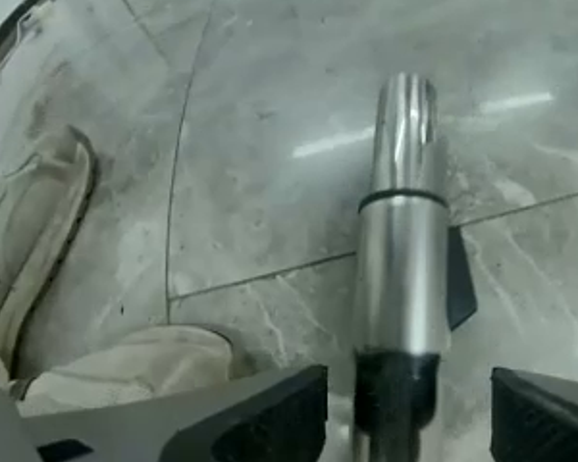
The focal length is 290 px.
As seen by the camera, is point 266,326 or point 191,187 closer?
point 266,326

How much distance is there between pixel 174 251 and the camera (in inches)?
7.31

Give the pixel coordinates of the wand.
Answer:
(401, 212)

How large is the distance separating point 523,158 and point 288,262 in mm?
140

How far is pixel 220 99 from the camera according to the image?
0.222m

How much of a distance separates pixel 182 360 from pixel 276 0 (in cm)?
31.3

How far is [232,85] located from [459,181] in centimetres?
18.3

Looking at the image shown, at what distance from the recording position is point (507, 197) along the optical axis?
0.118m

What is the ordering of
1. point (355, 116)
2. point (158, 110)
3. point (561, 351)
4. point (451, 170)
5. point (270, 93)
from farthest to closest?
1. point (158, 110)
2. point (270, 93)
3. point (355, 116)
4. point (451, 170)
5. point (561, 351)

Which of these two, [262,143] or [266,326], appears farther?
[262,143]

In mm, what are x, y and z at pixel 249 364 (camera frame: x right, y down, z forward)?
(-22, 65, 144)

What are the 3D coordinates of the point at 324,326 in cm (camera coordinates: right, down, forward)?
(1.5, 4.5, 13.6)

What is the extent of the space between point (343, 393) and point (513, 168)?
144 millimetres

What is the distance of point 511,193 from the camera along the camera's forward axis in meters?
0.117

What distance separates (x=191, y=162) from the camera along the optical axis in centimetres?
20.7

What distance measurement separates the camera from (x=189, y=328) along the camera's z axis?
0.513 feet

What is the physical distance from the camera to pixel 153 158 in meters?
0.226

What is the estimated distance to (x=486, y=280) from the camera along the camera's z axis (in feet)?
0.361
